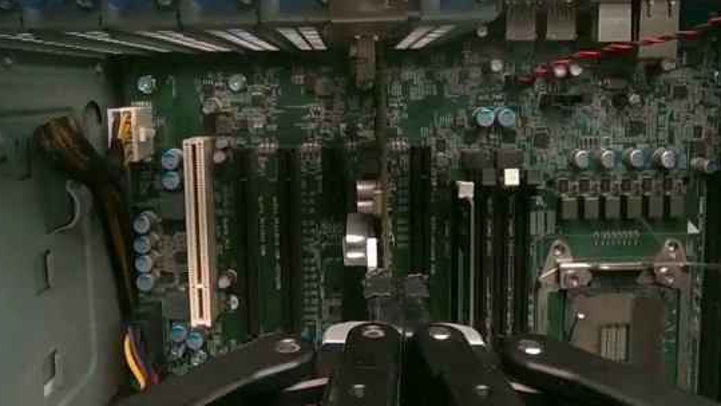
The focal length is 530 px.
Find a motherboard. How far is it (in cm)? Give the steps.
Position in the image: (542, 194)
Edges: (132, 180), (707, 197)
Span in pixels = √((707 - 132)² + (197 - 180)²) = 575 px
True span ≈ 27.6 cm
Distance = focal length × true span / span in pixels = 530 × 27.6 / 575 = 25.4 cm
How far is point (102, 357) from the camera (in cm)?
23.1
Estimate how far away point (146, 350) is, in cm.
23.0
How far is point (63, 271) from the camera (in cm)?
20.3
